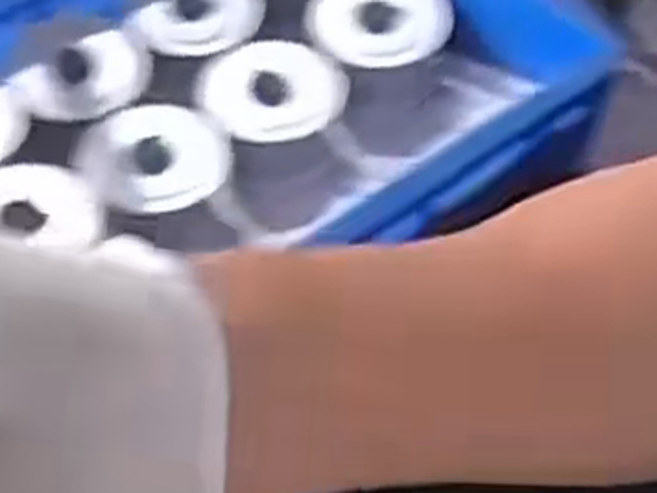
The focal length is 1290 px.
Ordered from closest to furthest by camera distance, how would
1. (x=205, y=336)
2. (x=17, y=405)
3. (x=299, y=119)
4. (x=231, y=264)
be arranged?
1. (x=17, y=405)
2. (x=205, y=336)
3. (x=231, y=264)
4. (x=299, y=119)

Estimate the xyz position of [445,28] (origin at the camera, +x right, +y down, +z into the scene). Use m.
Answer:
(0.076, -0.141, 0.840)

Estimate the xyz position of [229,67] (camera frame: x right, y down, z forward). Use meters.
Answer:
(-0.063, -0.114, 0.815)

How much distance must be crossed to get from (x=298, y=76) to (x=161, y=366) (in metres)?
0.57

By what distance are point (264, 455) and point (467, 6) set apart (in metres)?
0.60

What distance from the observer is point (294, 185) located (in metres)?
0.82

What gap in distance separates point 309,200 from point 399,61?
107mm

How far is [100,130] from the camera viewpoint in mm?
784

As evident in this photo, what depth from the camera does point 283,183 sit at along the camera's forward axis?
2.674 feet

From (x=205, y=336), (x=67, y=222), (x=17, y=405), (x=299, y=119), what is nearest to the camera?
(x=17, y=405)

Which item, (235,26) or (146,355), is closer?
(146,355)

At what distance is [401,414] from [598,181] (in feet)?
0.40

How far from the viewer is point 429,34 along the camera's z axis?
83.6cm

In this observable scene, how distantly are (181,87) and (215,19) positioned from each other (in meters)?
0.05

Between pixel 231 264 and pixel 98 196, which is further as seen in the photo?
pixel 98 196

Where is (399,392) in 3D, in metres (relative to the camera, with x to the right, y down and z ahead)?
(0.017, 0.036, 0.320)

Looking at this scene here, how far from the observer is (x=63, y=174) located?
2.483 feet

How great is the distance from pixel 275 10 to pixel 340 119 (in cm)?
9.3

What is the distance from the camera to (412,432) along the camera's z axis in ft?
1.08

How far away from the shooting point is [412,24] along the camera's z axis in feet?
2.75

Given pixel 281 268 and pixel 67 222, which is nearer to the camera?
pixel 281 268

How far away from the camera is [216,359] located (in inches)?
10.66

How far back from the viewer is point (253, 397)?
0.966 feet
